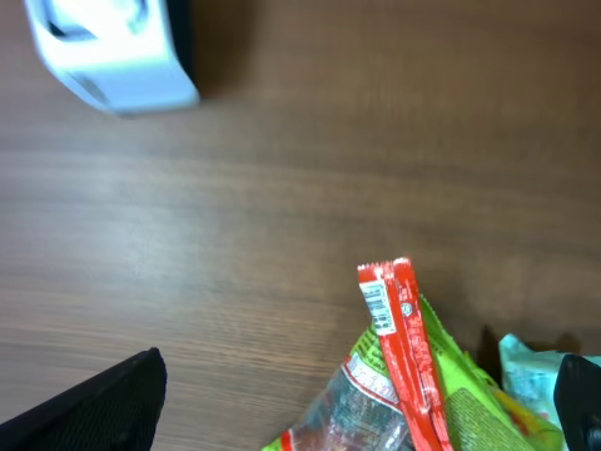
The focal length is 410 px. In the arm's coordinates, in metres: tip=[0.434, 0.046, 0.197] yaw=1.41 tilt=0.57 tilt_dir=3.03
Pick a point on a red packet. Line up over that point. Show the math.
Red packet: at (387, 283)
Going straight down, the gripper lands at: (368, 317)
Gap right in the image ≈ 0.011 m
Gap up in the image ≈ 0.021 m
Image right, in the arm's axes = (cos(yaw), sin(yaw)) = (cos(1.41), sin(1.41)) = (0.160, 0.987)
Image up, in the arm's axes = (-sin(yaw), cos(yaw)) = (-0.987, 0.160)
Move = gap right * image right + gap up * image up = 0.011 * (0.160, 0.987) + 0.021 * (-0.987, 0.160) = (-0.019, 0.014) m
Goal = tip + move = (0.434, 0.046) + (-0.019, 0.014) = (0.415, 0.060) m
Length of the move = sqrt((-0.019)^2 + 0.014^2) = 0.024 m
Already lined up (within 0.02 m)? 0.024 >= 0.02, so no
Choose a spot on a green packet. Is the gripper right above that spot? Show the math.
Green packet: at (352, 420)
Going straight down, the gripper lands at: (368, 317)
Gap right in the image ≈ -0.011 m
Gap up in the image ≈ -0.066 m
Image right, in the arm's axes = (cos(yaw), sin(yaw)) = (cos(1.41), sin(1.41)) = (0.160, 0.987)
Image up, in the arm's axes = (-sin(yaw), cos(yaw)) = (-0.987, 0.160)
Move = gap right * image right + gap up * image up = -0.011 * (0.160, 0.987) + (-0.066) * (-0.987, 0.160) = (0.063, -0.021) m
Goal = tip + move = (0.434, 0.046) + (0.063, -0.021) = (0.497, 0.025) m
Length of the move = sqrt(0.063^2 + (-0.021)^2) = 0.066 m
Lined up (within 0.02 m)? 0.066 >= 0.02, so no
